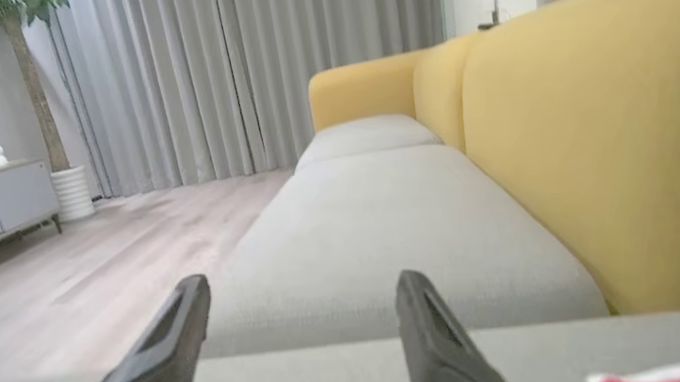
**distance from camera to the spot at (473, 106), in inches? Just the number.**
55.7

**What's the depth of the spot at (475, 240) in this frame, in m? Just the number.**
0.676

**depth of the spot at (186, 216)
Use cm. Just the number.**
267.9

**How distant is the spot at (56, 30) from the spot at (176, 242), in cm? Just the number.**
248.6

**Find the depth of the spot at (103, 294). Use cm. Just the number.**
165.3

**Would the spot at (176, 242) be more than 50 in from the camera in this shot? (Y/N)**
Y

